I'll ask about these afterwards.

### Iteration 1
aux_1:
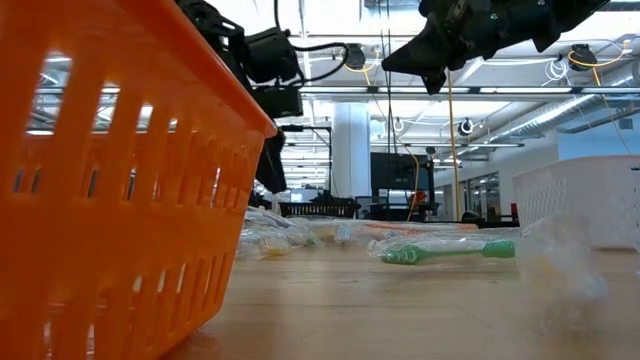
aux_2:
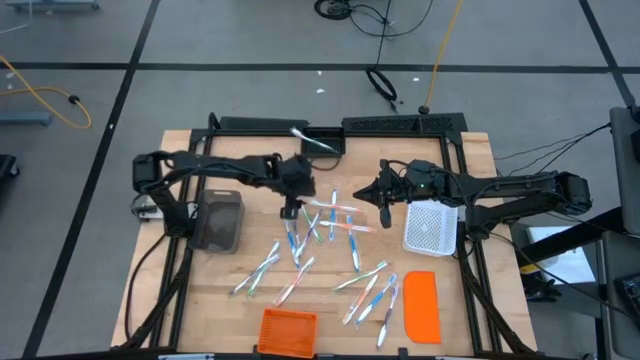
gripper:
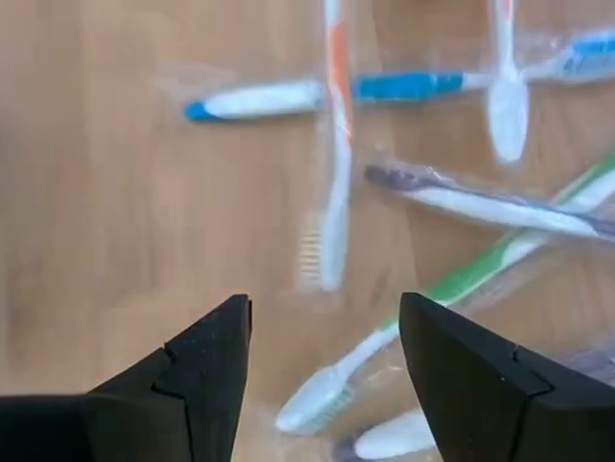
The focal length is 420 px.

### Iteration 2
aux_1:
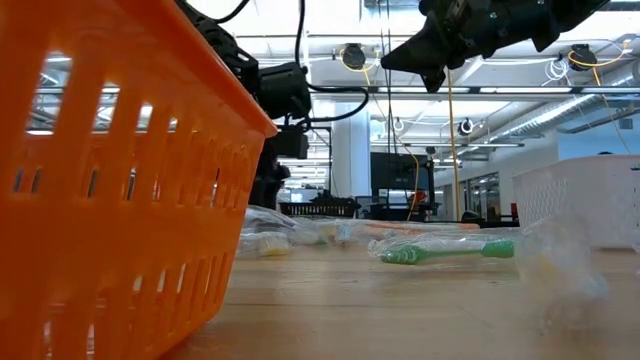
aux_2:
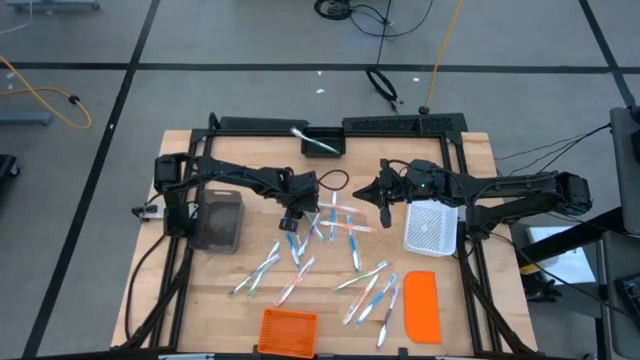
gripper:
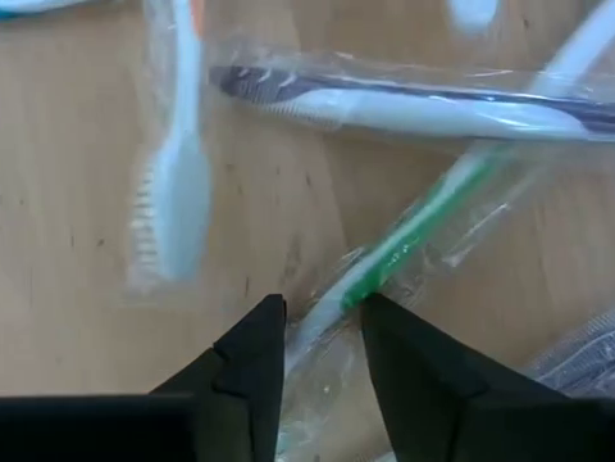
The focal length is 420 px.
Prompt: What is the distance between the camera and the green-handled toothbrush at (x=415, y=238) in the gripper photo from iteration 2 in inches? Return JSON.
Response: {"answer_in": 3.6}

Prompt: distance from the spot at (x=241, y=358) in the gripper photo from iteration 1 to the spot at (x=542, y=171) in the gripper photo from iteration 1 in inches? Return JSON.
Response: {"answer_in": 5.6}

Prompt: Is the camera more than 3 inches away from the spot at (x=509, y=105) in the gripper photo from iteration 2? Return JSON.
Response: {"answer": true}

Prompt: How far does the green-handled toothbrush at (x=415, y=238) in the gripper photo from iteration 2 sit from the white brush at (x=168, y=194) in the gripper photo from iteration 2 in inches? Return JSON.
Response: {"answer_in": 2.3}

